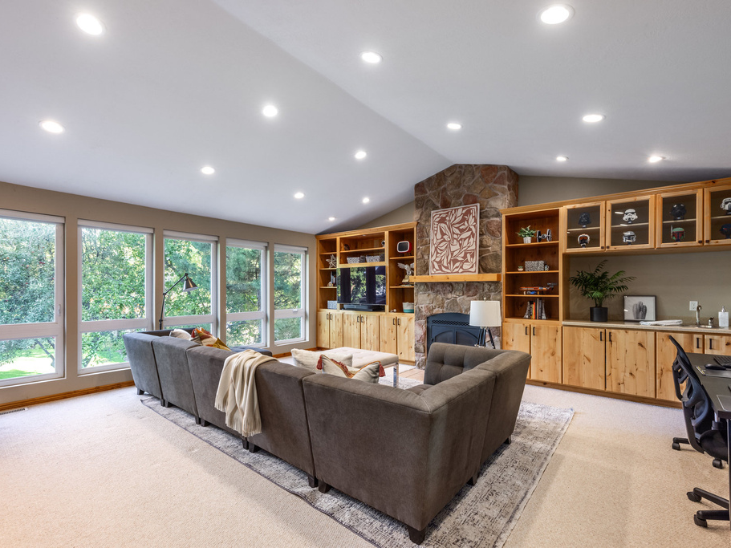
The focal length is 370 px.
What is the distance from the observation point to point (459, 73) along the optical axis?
8.67ft

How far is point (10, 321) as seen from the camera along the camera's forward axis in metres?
3.93

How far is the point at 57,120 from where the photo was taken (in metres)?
3.03

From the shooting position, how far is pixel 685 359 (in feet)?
7.68

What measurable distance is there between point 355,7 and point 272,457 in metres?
3.08

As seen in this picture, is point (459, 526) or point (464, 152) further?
point (464, 152)

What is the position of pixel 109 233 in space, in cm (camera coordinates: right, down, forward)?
(-334, -52, 472)

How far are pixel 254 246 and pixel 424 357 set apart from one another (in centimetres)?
344

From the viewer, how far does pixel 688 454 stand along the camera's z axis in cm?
290

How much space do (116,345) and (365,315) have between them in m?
3.81

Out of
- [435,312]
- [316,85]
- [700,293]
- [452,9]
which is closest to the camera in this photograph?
[452,9]

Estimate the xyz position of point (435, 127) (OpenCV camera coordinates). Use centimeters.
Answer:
(73, -154, 387)

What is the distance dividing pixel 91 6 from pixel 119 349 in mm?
4103

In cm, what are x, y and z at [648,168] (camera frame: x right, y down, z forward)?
(307, -114, 407)

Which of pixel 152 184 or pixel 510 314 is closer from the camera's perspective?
pixel 152 184

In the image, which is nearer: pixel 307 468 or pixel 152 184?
pixel 307 468

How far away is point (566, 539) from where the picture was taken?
194 centimetres

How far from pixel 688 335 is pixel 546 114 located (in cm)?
279

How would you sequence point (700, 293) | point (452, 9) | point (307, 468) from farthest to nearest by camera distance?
1. point (700, 293)
2. point (307, 468)
3. point (452, 9)

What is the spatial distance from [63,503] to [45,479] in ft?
1.48

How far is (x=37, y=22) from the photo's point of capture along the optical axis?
2150mm

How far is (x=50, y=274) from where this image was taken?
4.22 meters

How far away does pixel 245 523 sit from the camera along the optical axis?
204 centimetres
